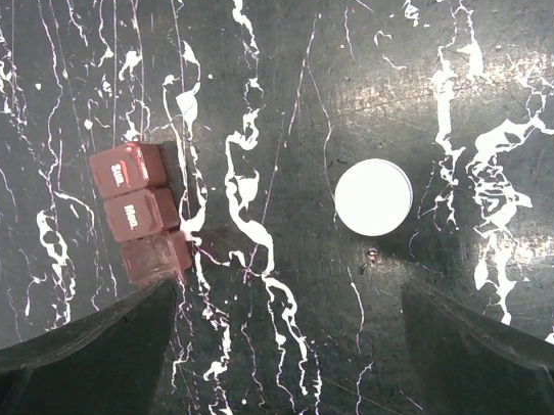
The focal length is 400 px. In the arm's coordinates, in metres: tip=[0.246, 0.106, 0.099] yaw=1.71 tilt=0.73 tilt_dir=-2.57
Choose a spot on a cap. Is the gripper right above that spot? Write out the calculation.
Cap: pixel (374, 197)
Where the gripper would land: (341, 239)
Offset right in the image ≈ 0.020 m
Offset up in the image ≈ 0.026 m
Image right, in the arm's axes = (cos(yaw), sin(yaw)) = (cos(1.71), sin(1.71)) = (-0.139, 0.990)
Image up, in the arm's axes = (-sin(yaw), cos(yaw)) = (-0.990, -0.139)
Move = offset right × image right + offset up × image up = 0.020 × (-0.139, 0.990) + 0.026 × (-0.990, -0.139) = (-0.029, 0.016) m
Target = tip + move = (0.246, 0.106) + (-0.029, 0.016) = (0.217, 0.122) m
Length of the move = √((-0.029)² + 0.016²) = 0.033 m
Lined up (within 0.02 m)? 0.033 ≥ 0.02, so no
